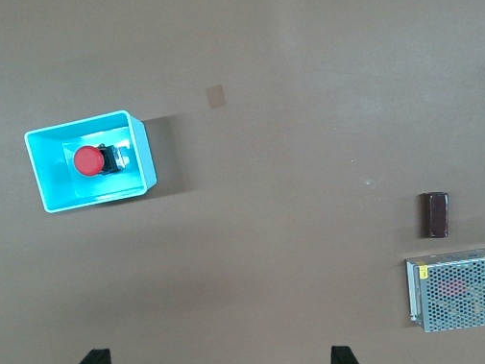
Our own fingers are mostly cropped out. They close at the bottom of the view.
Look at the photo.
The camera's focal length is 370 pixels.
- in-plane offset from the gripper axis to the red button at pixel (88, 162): left by 0.20 metres, up by 0.10 metres
